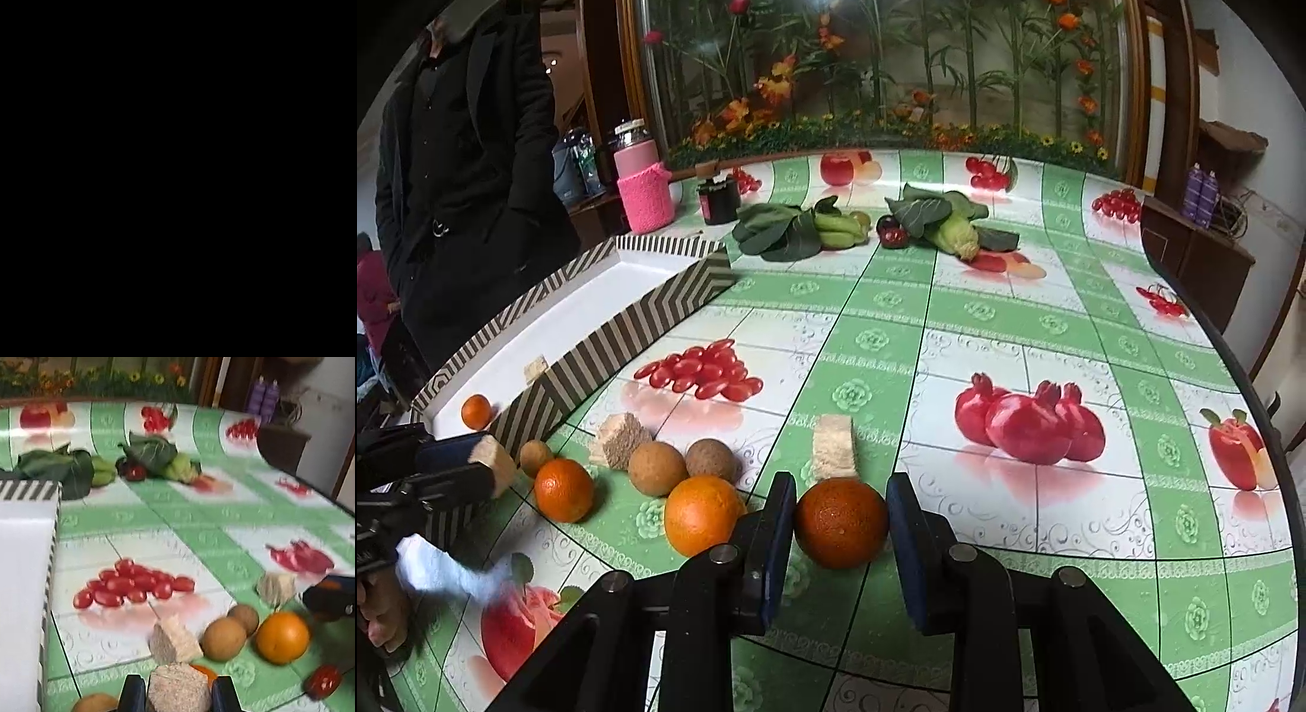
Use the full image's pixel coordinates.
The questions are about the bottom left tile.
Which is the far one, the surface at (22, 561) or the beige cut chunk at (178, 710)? the surface at (22, 561)
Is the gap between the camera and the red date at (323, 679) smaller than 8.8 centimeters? no
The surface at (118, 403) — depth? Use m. 0.56 meters
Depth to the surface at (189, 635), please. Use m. 0.18 meters
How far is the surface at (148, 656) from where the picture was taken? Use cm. 19 centimeters
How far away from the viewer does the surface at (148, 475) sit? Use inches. 19 inches
